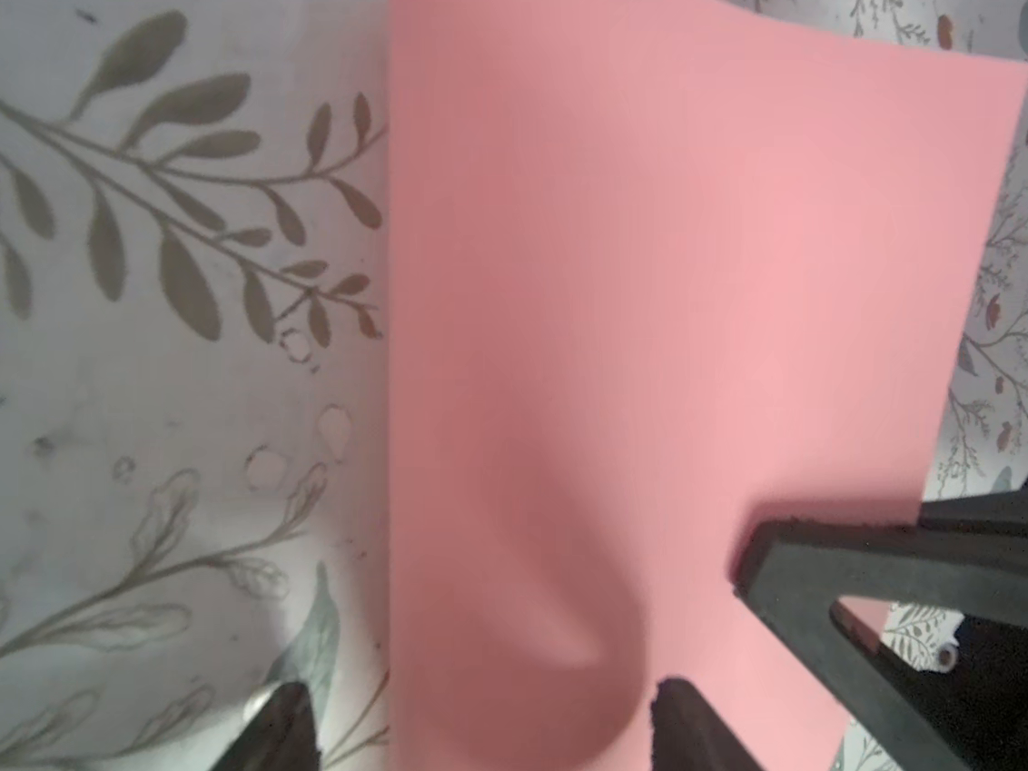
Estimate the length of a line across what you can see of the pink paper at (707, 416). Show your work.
Physical span ~ 10.1 cm
Edges: (391, 416), (939, 416)
Span in the image = 939 - 391 = 548 px
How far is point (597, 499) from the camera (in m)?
0.105
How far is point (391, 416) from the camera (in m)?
0.102
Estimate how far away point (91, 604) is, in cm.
8.6
